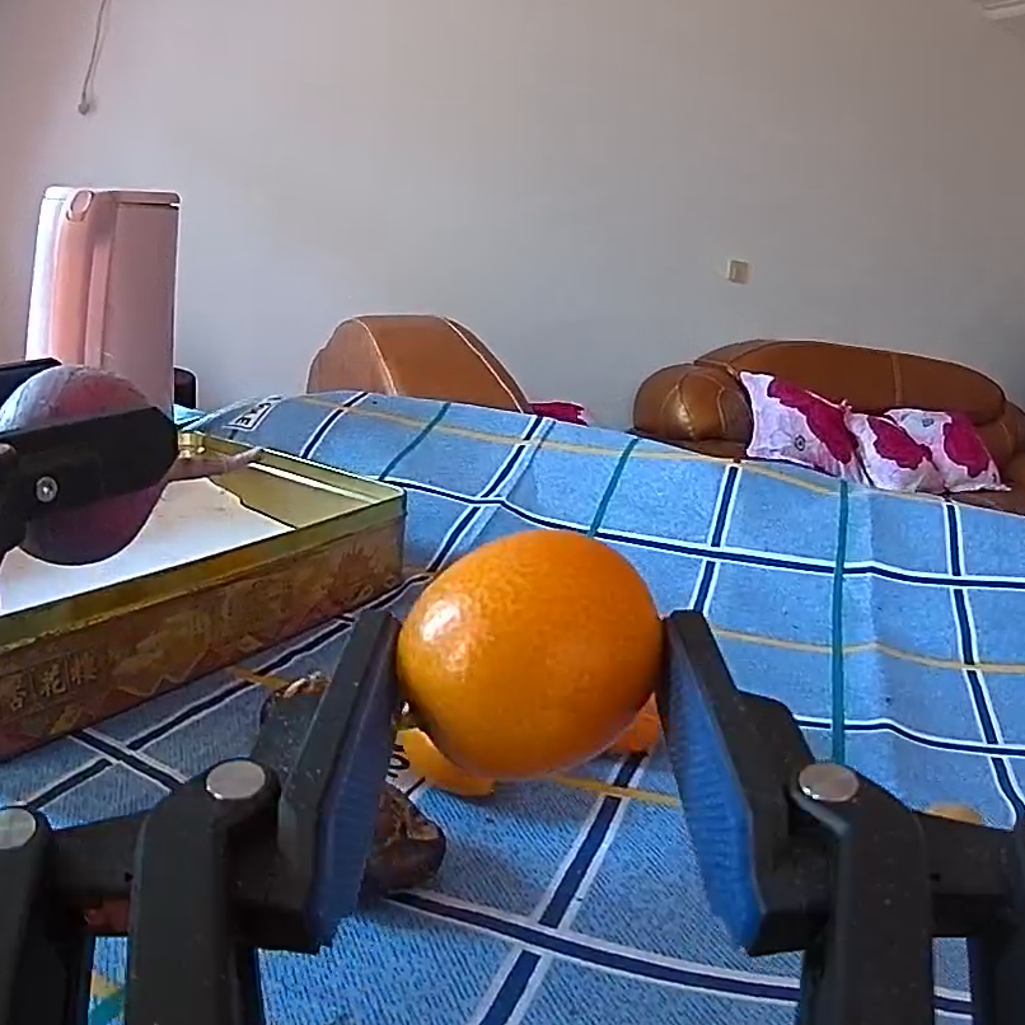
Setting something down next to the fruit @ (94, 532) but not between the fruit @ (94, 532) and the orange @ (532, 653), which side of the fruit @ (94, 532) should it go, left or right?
left
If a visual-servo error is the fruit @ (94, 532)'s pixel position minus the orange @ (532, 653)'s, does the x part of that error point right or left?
left
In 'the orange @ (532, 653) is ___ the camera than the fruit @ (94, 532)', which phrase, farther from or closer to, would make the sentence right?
closer to
